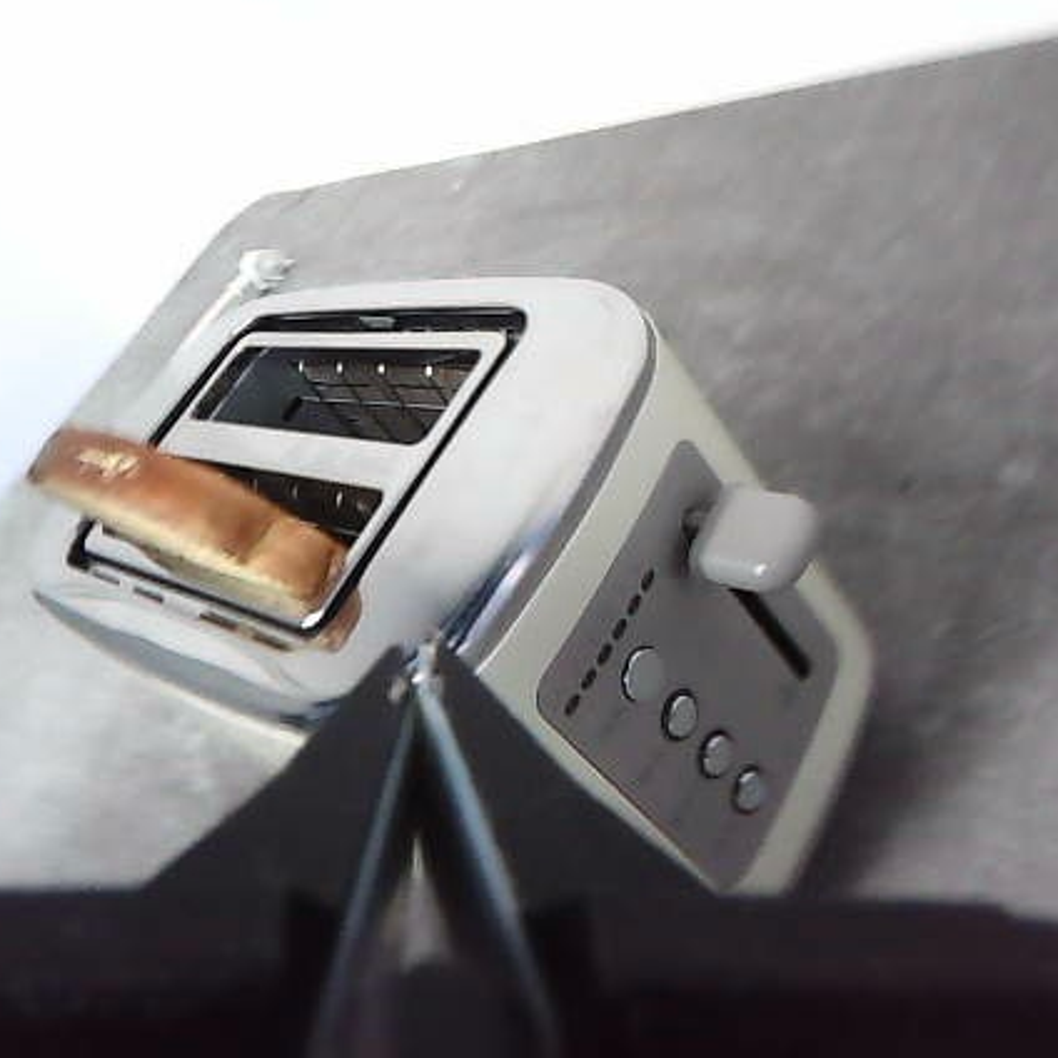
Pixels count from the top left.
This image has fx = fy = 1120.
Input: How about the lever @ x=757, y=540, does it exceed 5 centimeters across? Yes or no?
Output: No.
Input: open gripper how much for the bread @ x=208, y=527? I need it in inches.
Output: Approximately 1.1 inches.
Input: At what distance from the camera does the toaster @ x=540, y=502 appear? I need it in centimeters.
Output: Approximately 26.8 centimeters.
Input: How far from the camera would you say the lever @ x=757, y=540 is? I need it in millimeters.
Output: Approximately 279 millimeters.
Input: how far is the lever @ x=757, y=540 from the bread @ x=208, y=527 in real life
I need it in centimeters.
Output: Approximately 13.9 centimeters.
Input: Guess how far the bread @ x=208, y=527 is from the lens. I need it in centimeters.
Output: Approximately 29.1 centimeters.
